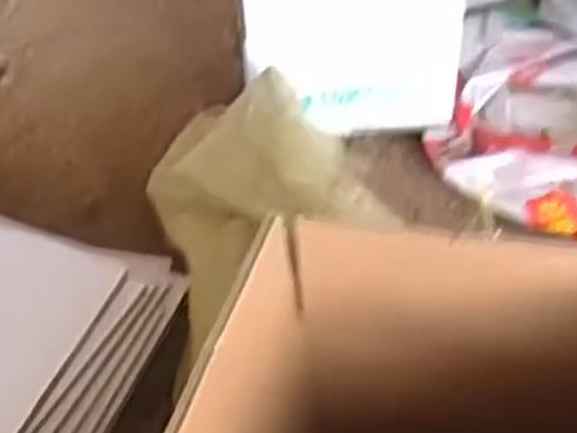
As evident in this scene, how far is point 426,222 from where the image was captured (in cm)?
114.0

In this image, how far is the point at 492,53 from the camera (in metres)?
1.261

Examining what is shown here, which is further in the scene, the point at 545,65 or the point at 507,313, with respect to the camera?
the point at 545,65

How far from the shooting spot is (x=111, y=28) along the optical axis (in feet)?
4.394

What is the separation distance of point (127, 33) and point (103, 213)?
12.21 inches

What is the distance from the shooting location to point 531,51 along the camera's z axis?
125.2 centimetres

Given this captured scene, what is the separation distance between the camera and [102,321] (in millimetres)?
900

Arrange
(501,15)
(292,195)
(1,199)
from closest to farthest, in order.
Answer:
(292,195) < (1,199) < (501,15)

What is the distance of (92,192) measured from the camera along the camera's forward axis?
116.0 cm

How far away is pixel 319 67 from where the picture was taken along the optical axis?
1081mm

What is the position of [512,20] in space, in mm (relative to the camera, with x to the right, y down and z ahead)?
(306, -267, 1311)

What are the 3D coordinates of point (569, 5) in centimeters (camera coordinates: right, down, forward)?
(37.3, -28.0, 127.3)

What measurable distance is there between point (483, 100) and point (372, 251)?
0.653 metres

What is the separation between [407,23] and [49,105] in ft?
1.560

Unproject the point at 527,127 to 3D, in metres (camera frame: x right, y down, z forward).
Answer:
(0.292, -0.108, 1.182)

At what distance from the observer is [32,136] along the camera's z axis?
47.63 inches

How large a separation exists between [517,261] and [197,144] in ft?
1.701

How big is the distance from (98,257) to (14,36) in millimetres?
519

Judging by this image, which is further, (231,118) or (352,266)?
(231,118)

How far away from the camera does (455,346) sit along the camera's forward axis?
0.641m

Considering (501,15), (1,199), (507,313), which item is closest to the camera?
(507,313)

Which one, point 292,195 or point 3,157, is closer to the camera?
point 292,195

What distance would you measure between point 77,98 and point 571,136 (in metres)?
0.614
